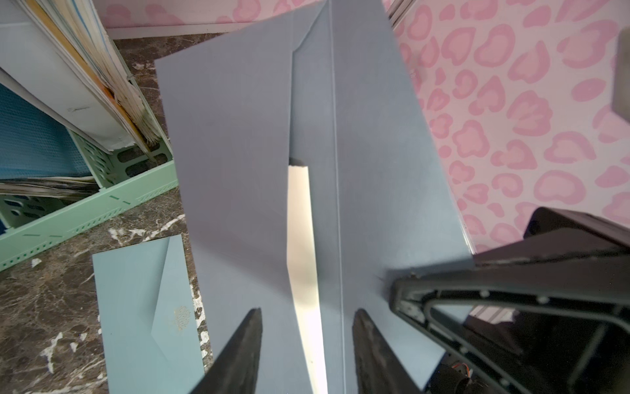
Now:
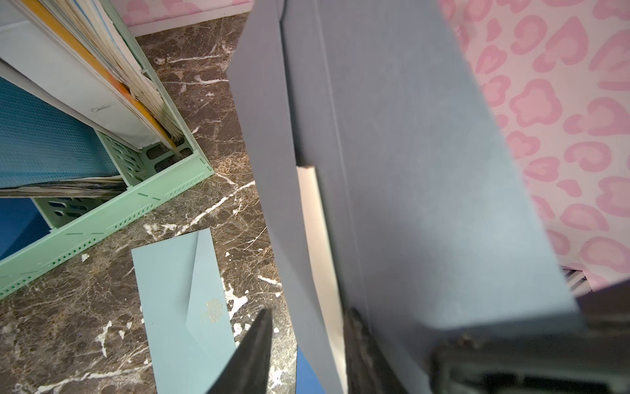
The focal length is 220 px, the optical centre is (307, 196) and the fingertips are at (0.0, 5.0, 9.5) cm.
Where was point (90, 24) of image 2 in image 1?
[88, 34]
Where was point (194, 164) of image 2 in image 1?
[171, 170]
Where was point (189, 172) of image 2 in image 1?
[165, 177]
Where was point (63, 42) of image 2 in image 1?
[63, 49]
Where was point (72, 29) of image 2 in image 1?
[70, 38]
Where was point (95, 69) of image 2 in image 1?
[88, 74]
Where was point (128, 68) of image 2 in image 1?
[116, 74]
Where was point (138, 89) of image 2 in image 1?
[123, 94]
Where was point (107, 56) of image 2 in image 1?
[98, 63]
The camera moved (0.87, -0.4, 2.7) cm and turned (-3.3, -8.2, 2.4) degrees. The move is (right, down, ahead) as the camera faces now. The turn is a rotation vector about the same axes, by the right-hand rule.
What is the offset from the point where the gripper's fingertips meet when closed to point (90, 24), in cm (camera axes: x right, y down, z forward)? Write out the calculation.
In image 1: (88, 34)
Lens distortion: small
With the camera's turn undone = (88, 34) rotated by (3.3, 8.2, -2.4) degrees = (130, 43)
Parallax in x = 130 − 90 = 40 px
Pixels from centre = 130 − 307 = -177 px
Depth = (focal length × move right − pixels from centre × move ahead) / parallax = (220 × 0.87 − (-177) × 2.7) / 40 = (191.4 − (-477.9)) / 40 = 669.3 / 40 = 16.7 cm
Right of the camera ≈ -16.5 cm
Down from the camera ≈ -12.3 cm
Offset = (right, down, depth) − fingertips = (-16.5, -12.3, 16.7) − (0.0, 5.0, 9.5) = (-16.5, -17.3, 7.2) cm
Would the fingertips close on that exact spot? no
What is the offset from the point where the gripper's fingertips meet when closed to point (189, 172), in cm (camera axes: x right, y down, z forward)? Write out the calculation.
In image 1: (165, 177)
Lens distortion: small
With the camera's turn undone = (165, 177) rotated by (3.3, 8.2, -2.4) degrees = (205, 171)
Parallax in x = 205 − 189 = 16 px
Pixels from centre = 205 − 307 = -102 px
Depth = (focal length × move right − pixels from centre × move ahead) / parallax = (220 × 0.87 − (-102) × 2.7) / 16 = (191.4 − (-275.4)) / 16 = 466.8 / 16 = 29.2 cm
Right of the camera ≈ -15.8 cm
Down from the camera ≈ -3.0 cm
Offset = (right, down, depth) − fingertips = (-15.8, -3.0, 29.2) − (0.0, 5.0, 9.5) = (-15.8, -8.0, 19.7) cm
Would the fingertips close on that exact spot? no
